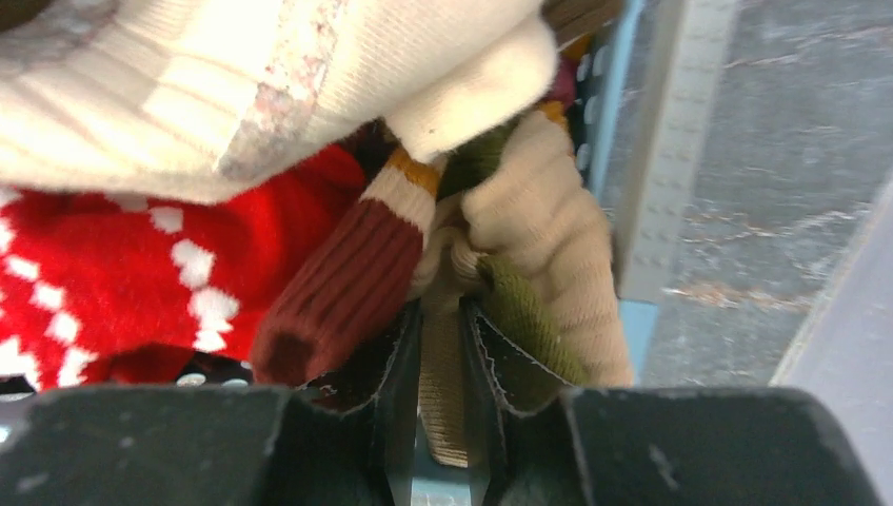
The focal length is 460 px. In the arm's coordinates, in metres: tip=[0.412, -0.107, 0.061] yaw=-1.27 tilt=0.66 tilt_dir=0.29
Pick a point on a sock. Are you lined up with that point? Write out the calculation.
Sock: pixel (339, 305)
Spot straight below the gripper: (439, 305)
Error right in the picture ≈ -0.020 m
Error up in the picture ≈ 0.019 m
Picture right, in the arm's axes = (cos(yaw), sin(yaw)) = (cos(-1.27), sin(-1.27)) = (0.296, -0.955)
Picture up, in the arm's axes = (-sin(yaw), cos(yaw)) = (0.955, 0.296)
Move = error right · picture right + error up · picture up = -0.020 · (0.296, -0.955) + 0.019 · (0.955, 0.296) = (0.012, 0.025) m
Goal = tip + move = (0.412, -0.107) + (0.012, 0.025) = (0.424, -0.082) m
Length of the move = √(0.012² + 0.025²) = 0.028 m
Lined up (within 0.02 m)? 0.028 ≥ 0.02, so no
